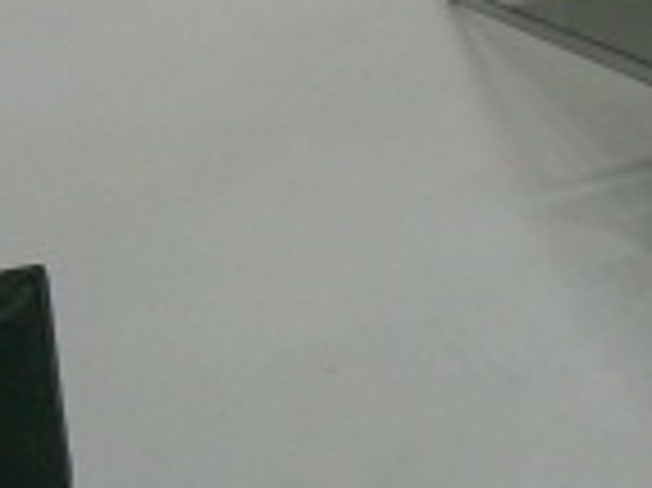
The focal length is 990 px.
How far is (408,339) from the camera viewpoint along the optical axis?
21.2 cm

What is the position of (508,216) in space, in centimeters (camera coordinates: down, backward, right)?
(-0.7, -24.1, 4.6)

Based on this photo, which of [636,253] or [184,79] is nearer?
[636,253]

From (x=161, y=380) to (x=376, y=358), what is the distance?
1.73 inches

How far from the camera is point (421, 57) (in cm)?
29.5

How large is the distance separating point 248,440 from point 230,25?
15.5 cm

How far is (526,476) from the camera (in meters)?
0.186

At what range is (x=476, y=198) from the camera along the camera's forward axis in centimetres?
24.6

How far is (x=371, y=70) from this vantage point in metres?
0.290

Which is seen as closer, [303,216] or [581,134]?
[303,216]

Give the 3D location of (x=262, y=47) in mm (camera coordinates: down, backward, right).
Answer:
(-58, -300, -18)

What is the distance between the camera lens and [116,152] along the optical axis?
263 millimetres

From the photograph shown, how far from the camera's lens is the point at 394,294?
0.731 feet

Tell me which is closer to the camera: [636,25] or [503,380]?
[503,380]

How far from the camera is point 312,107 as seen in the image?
277 mm

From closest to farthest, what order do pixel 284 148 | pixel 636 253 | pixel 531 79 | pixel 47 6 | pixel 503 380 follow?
pixel 503 380 → pixel 636 253 → pixel 284 148 → pixel 531 79 → pixel 47 6

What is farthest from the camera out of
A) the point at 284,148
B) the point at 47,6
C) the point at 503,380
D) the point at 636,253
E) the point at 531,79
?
the point at 47,6

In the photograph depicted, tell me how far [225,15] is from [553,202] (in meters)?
0.126

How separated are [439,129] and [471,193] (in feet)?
0.090

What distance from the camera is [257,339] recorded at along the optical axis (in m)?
0.214

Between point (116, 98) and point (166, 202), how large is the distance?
1.89 inches

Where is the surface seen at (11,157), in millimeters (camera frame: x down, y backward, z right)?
(-22, -261, -78)

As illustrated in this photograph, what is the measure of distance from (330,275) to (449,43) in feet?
0.350
